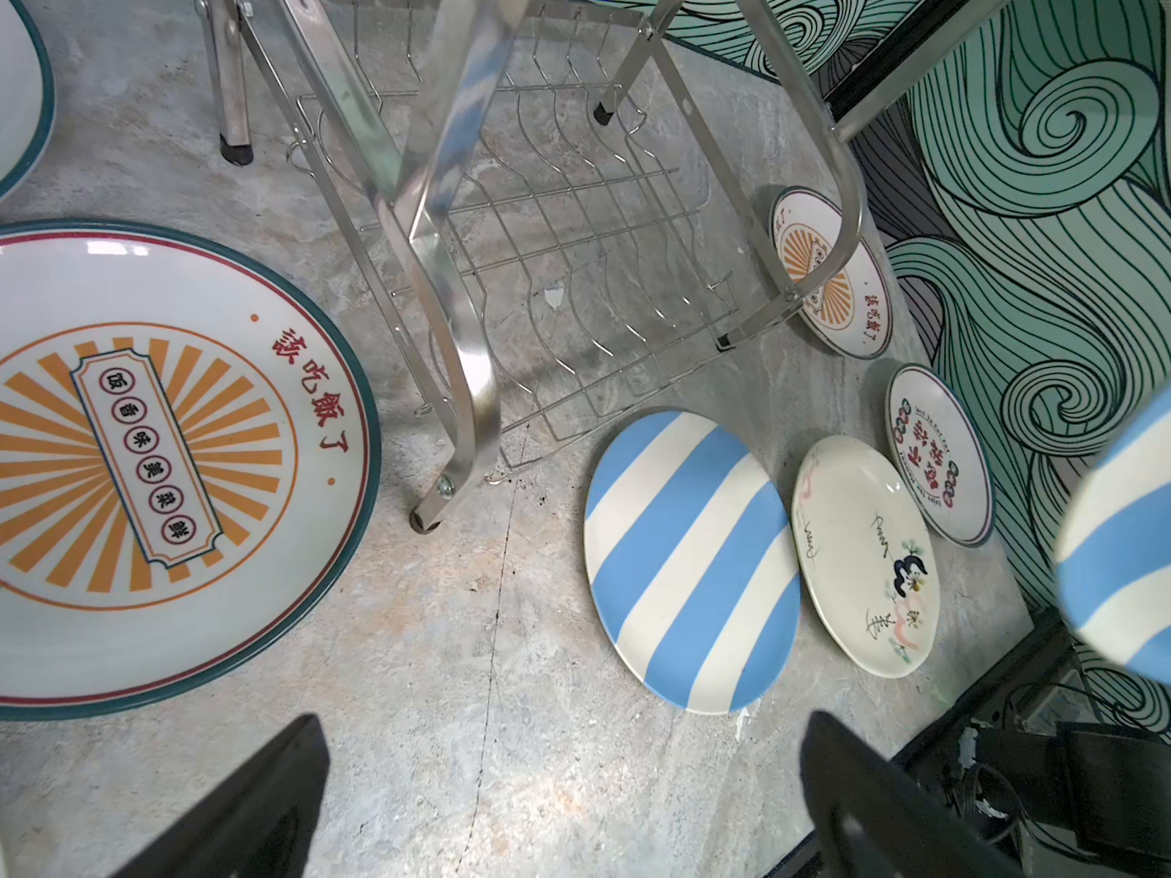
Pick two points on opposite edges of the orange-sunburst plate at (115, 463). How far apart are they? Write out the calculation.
Actual span ~ 20.0 cm
Edge pixels: (125, 224), (125, 706)
Span in pixels = 706 - 224 = 482 px
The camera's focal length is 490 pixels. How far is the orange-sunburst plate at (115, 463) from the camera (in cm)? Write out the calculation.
Distance = focal length * actual span / span in pixels = 490 * 20.0 / 482 = 20.3 cm
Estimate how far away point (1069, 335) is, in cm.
59.2
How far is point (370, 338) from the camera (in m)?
0.30
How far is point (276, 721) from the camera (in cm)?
22.6
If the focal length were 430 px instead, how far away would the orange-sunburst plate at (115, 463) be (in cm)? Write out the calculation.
Distance = focal length * actual span / span in pixels = 430 * 20.0 / 482 = 17.8 cm
